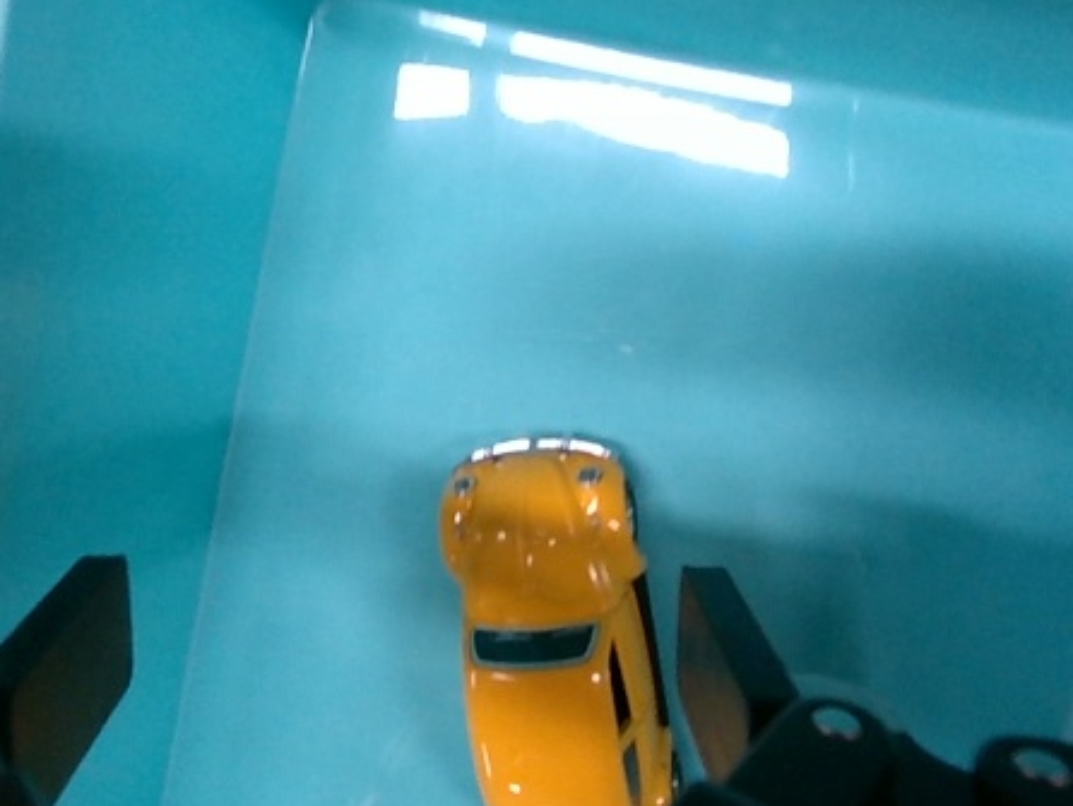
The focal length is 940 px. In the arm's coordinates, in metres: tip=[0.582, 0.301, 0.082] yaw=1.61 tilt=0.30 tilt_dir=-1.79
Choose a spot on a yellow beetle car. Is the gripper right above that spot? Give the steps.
Yellow beetle car: at (561, 662)
Going straight down, the gripper lands at: (499, 519)
Gap right in the image ≈ 0.017 m
Gap up in the image ≈ -0.029 m
Image right, in the arm's axes = (cos(yaw), sin(yaw)) = (cos(1.61), sin(1.61)) = (-0.039, 0.999)
Image up, in the arm's axes = (-sin(yaw), cos(yaw)) = (-0.999, -0.039)
Move = gap right * image right + gap up * image up = 0.017 * (-0.039, 0.999) + (-0.029) * (-0.999, -0.039) = (0.028, 0.018) m
Target = tip + move = (0.582, 0.301) + (0.028, 0.018) = (0.610, 0.319) m
Length of the move = sqrt(0.028^2 + 0.018^2) = 0.033 m
Lined up (within 0.02 m)? 0.033 >= 0.02, so no
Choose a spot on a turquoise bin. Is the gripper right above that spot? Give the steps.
Turquoise bin: at (390, 152)
Going straight down, the gripper lands at: (499, 519)
Gap right in the image ≈ -0.034 m
Gap up in the image ≈ 0.092 m
Image right, in the arm's axes = (cos(yaw), sin(yaw)) = (cos(1.61), sin(1.61)) = (-0.039, 0.999)
Image up, in the arm's axes = (-sin(yaw), cos(yaw)) = (-0.999, -0.039)
Move = gap right * image right + gap up * image up = -0.034 * (-0.039, 0.999) + 0.092 * (-0.999, -0.039) = (-0.091, -0.038) m
Target = tip + move = (0.582, 0.301) + (-0.091, -0.038) = (0.491, 0.263) m
Length of the move = sqrt((-0.091)^2 + (-0.038)^2) = 0.099 m
Lined up (within 0.02 m)? 0.099 >= 0.02, so no
